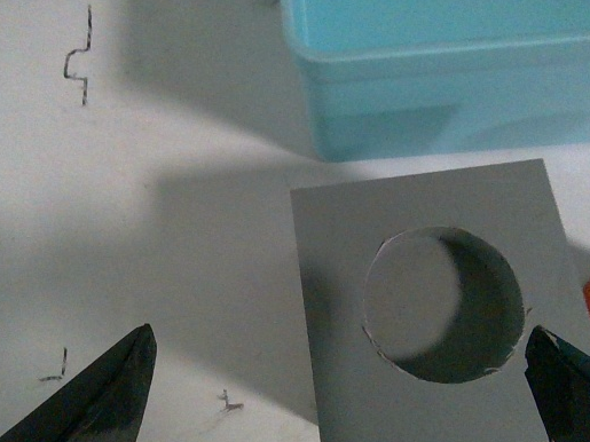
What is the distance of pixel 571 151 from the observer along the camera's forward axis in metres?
0.248

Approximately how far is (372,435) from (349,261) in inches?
2.14

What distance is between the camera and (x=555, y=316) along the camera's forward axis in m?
0.145

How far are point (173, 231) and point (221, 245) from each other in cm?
2.8

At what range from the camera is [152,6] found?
0.961 feet

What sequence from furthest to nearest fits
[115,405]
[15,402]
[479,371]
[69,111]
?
[69,111] → [15,402] → [479,371] → [115,405]

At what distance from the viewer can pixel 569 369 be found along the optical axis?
0.085 m

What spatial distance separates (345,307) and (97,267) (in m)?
0.154

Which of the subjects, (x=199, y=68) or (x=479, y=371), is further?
(x=199, y=68)

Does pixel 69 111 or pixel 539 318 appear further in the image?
pixel 69 111

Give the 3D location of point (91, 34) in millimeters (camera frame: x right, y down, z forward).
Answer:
(-129, -117, 288)

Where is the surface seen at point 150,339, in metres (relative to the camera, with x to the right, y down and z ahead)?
(-0.031, 0.026, 0.098)

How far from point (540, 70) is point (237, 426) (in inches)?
7.77

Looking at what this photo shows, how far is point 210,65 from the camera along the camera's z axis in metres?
0.277

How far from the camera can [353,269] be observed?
152 millimetres

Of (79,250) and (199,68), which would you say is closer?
(79,250)

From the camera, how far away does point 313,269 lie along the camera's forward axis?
6.02 inches

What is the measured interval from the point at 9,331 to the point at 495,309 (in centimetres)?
23.4

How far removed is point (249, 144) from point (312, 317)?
0.137 metres

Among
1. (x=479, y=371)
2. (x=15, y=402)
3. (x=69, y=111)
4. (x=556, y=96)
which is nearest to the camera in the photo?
(x=479, y=371)

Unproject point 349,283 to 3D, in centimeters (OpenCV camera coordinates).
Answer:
(1.8, 2.1, 15.1)

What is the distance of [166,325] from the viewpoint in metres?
0.232

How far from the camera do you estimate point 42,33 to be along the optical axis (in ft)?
0.954
